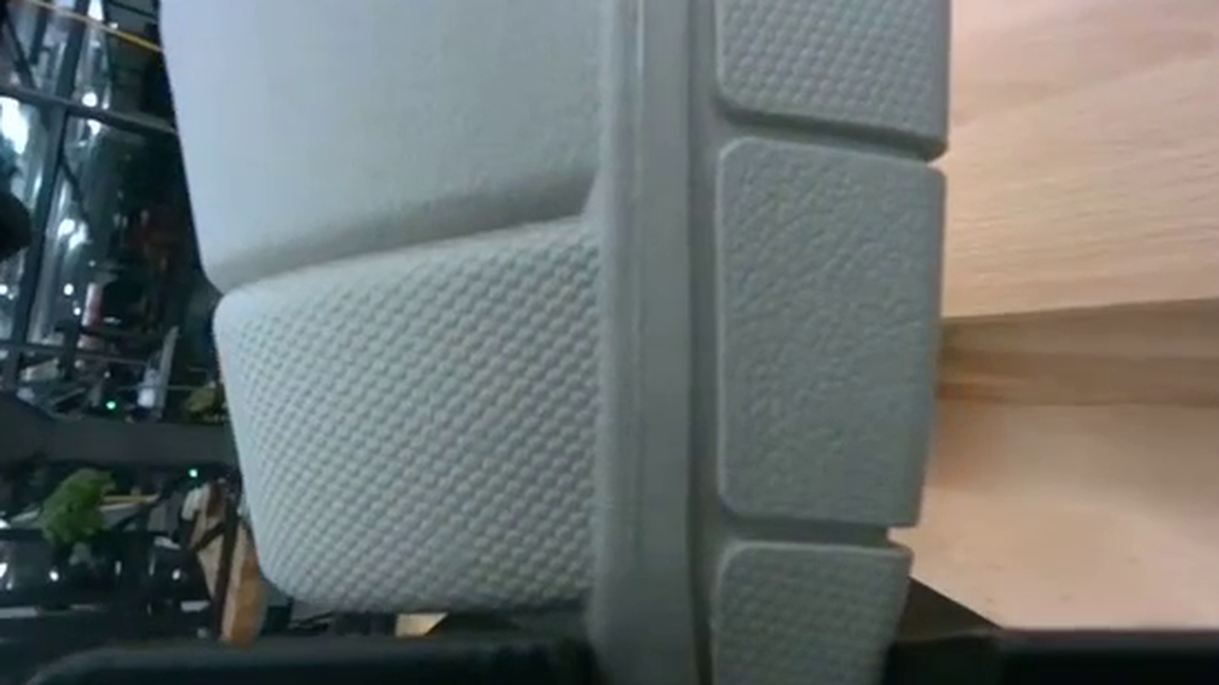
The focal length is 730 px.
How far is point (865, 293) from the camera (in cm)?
6.8
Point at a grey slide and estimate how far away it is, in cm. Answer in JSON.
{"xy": [566, 185], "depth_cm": 6.5}
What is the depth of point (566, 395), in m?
0.07
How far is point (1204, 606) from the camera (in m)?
0.22
